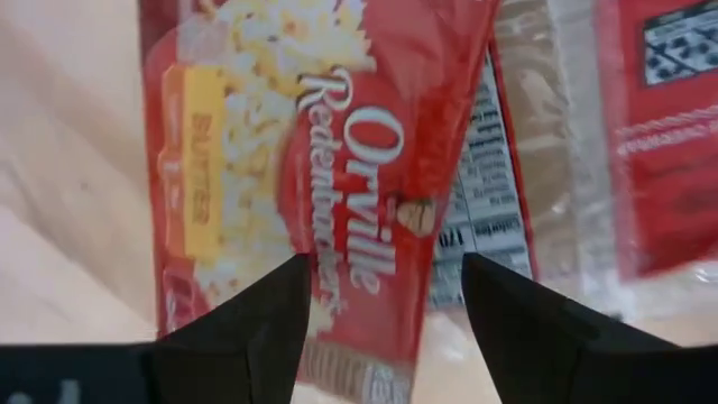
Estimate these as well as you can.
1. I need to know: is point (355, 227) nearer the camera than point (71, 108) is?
Yes
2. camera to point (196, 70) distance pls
10.9 cm
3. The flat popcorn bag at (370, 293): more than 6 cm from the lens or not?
Yes
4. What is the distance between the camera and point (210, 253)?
11.8 cm
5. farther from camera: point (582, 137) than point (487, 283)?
Yes
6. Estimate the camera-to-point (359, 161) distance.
10.2 cm
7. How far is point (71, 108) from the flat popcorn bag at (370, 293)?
12.6 cm
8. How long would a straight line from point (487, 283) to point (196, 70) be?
10.2 cm
